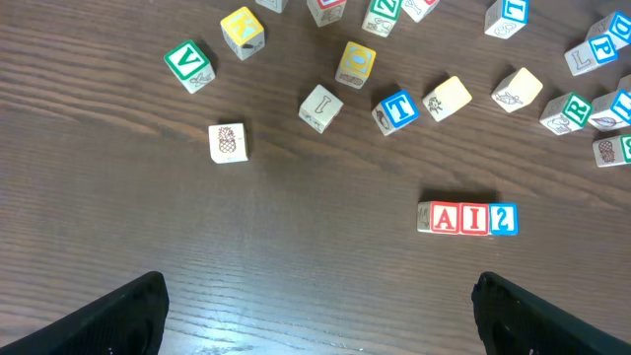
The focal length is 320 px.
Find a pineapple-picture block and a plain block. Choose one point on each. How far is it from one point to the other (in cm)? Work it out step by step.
Pineapple-picture block: pixel (227, 134), depth ≈ 28.4 cm
Plain block: pixel (516, 93), depth ≈ 32.9 cm
Offset in the image plane ≈ 29.0 cm
Depth offset = 32.9 − 28.4 = 4.5 cm
Total distance = √(offset in the image plane² + depth offset²) = √(29.0² + 4.5²) = 29.3 cm
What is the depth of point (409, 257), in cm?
32.3
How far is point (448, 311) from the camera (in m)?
0.322
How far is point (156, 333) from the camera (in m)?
0.092
